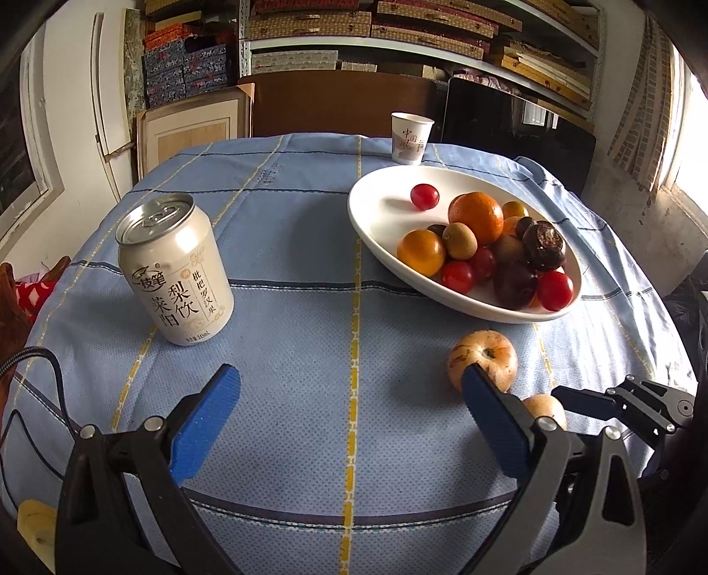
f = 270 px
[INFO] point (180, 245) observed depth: 12.1 centimetres
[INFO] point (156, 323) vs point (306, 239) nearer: point (156, 323)
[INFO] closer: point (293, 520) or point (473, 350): point (293, 520)
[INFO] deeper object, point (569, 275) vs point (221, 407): point (569, 275)
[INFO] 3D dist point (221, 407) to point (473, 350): 13.4 centimetres
